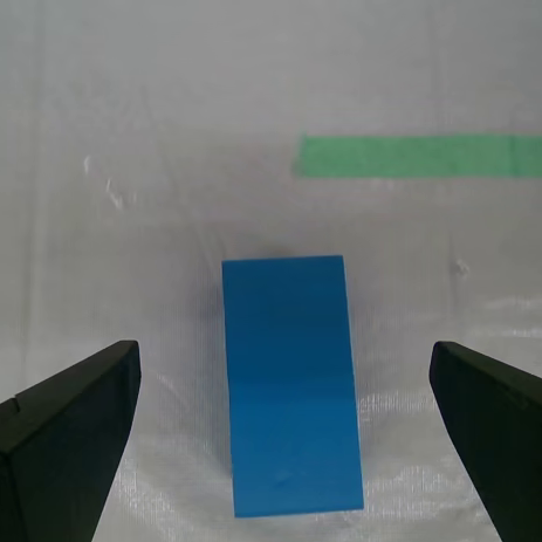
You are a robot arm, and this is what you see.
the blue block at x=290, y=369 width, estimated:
3.8 centimetres
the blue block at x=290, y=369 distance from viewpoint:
14.4 centimetres
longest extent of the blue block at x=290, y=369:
7.8 centimetres
